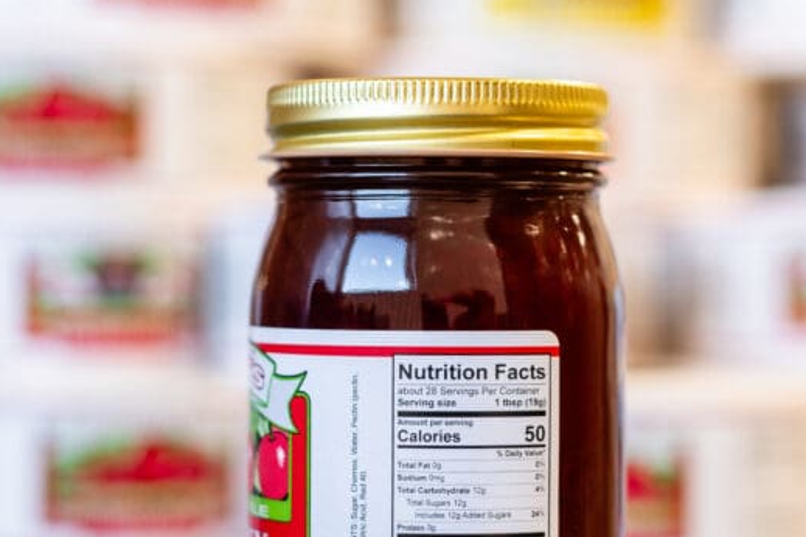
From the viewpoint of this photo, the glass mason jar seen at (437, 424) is 62.9 cm away.
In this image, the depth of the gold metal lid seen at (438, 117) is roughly 63.1 cm.
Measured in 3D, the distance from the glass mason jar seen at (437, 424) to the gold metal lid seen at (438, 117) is 6.3 cm.
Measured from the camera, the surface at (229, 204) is 94.2 cm away.
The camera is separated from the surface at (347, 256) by 63.5 cm.
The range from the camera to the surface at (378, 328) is 63.1 cm.
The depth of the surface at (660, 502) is 89.8 cm.
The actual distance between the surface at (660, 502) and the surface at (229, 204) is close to 16.2 cm.
